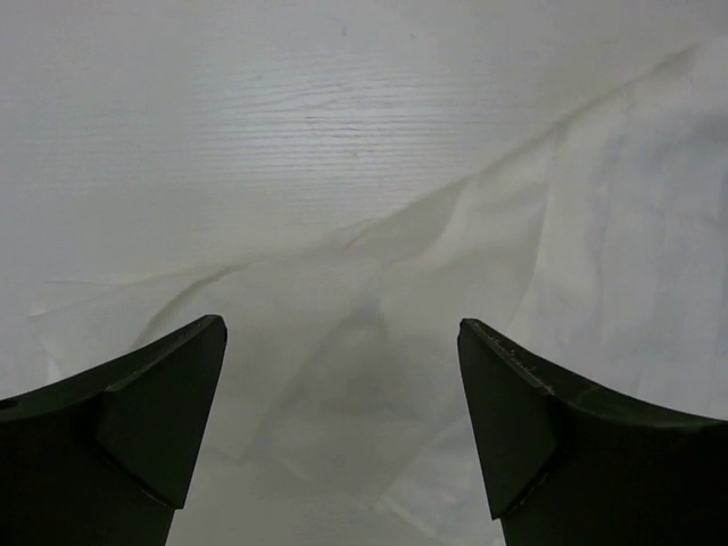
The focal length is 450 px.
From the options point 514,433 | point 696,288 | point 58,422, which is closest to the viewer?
point 58,422

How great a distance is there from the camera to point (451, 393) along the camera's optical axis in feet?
0.959

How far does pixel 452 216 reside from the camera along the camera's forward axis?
0.915ft

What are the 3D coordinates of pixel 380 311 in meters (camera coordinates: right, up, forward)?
(0.016, -0.021, 0.281)

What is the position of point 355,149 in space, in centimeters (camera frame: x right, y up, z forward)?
(0.0, 7.7, 26.9)

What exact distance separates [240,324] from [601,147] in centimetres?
25.5

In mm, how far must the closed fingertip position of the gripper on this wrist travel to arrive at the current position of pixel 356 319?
130

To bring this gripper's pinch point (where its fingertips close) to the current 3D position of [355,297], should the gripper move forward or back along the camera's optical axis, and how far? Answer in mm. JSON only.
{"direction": "forward", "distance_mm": 129}

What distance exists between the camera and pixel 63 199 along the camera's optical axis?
25.5 centimetres

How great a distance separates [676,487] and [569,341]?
0.873 feet

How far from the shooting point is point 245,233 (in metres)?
0.267

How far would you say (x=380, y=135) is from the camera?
27.0 cm

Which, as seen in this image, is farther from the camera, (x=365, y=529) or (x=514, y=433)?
(x=365, y=529)

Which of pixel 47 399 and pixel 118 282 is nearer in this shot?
pixel 47 399

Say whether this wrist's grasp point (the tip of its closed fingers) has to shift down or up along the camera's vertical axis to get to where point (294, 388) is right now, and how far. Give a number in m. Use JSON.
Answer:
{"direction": "down", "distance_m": 0.053}

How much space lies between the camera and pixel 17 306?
0.843 ft

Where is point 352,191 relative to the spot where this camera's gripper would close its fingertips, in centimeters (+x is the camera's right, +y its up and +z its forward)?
(0.3, 6.9, 12.2)

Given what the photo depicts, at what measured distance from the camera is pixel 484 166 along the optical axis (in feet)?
0.911

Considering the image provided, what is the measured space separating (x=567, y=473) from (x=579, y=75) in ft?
0.925

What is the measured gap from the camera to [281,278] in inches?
10.70

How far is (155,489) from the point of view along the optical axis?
0.101 m

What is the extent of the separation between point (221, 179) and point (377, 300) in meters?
0.119

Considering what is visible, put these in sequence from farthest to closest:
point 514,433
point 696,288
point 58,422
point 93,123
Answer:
1. point 696,288
2. point 93,123
3. point 514,433
4. point 58,422

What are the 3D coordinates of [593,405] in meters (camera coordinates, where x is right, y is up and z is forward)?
(0.041, -0.022, 0.075)

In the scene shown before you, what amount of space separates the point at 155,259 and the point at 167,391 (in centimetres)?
17.6

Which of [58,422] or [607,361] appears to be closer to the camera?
[58,422]

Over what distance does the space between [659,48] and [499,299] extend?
19.1 centimetres
